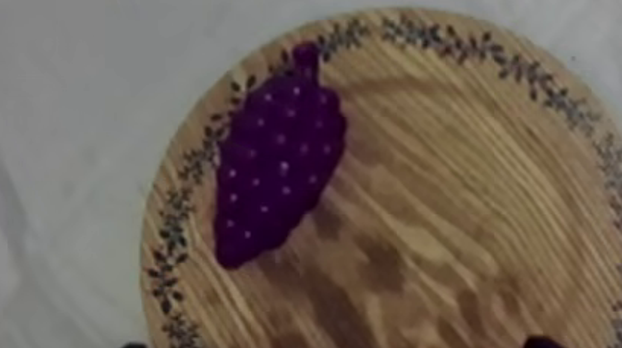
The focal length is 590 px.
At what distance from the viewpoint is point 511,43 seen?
1.238 ft

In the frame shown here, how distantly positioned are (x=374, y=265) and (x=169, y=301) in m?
0.137

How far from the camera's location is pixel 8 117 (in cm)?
43.8

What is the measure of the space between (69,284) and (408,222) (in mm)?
243

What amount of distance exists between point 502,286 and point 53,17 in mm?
407

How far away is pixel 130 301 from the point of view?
387 millimetres

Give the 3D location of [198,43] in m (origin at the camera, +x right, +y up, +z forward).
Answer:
(-0.083, 0.098, 0.426)

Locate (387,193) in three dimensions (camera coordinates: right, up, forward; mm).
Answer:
(48, -12, 373)

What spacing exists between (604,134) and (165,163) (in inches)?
11.74

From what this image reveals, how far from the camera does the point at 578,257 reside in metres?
0.340

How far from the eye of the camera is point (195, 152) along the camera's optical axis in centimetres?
40.2

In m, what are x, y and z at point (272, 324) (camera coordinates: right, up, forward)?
(-0.024, -0.095, 0.364)

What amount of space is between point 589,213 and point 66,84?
394 millimetres

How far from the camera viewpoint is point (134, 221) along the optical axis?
15.73 inches

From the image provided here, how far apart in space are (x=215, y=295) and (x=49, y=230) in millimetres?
144

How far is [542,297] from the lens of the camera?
33.9 cm

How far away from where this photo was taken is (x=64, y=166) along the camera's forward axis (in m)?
0.419

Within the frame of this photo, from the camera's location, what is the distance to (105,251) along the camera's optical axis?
39.8 centimetres
